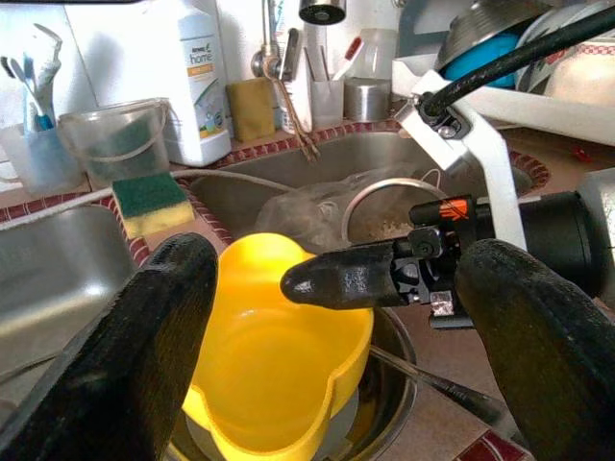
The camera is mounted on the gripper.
So which is further, pixel (384, 91) or pixel (527, 19)? Pixel (384, 91) is more distant.
Distance between pixel (534, 81) and pixel (73, 208) please
Round it. 64 centimeters
I'd like the distance from the camera to pixel (534, 81). Round it. 55 centimeters.
